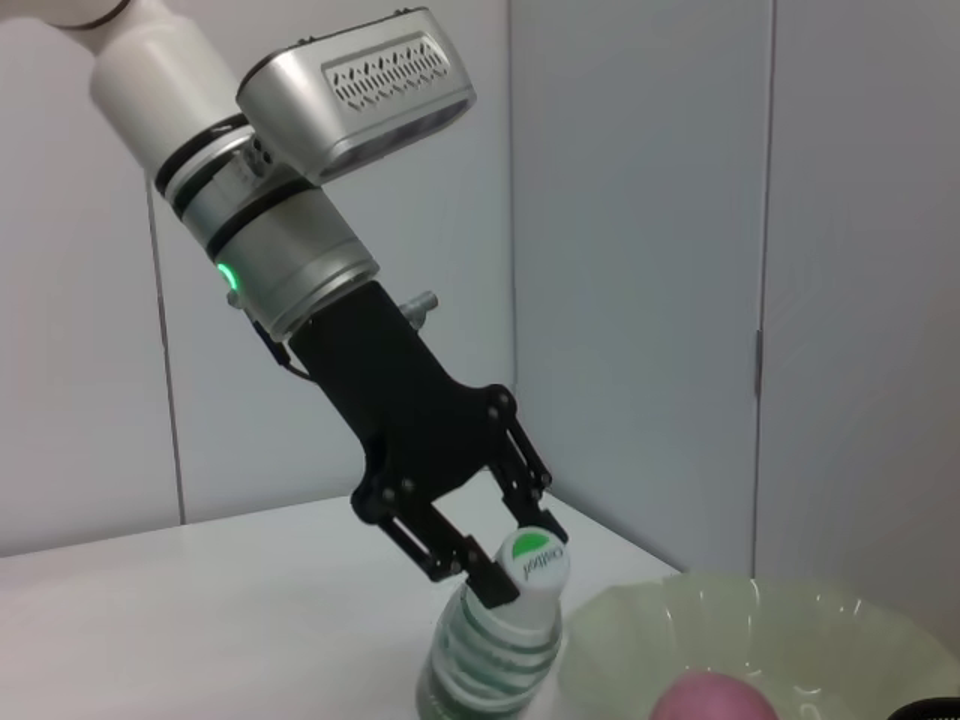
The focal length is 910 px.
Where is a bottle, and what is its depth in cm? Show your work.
Pixel: (491, 659)
Endpoints: (444, 611), (557, 650)
Size in the image = √((557 - 444)² + (650 - 611)²) = 120 px
Actual size ≈ 5.8 cm
Depth = focal length · actual size / size in the image = 910 · 5.8 / 120 = 44.0 cm
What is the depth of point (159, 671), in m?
0.597
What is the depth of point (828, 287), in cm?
56.2
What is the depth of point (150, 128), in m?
0.391
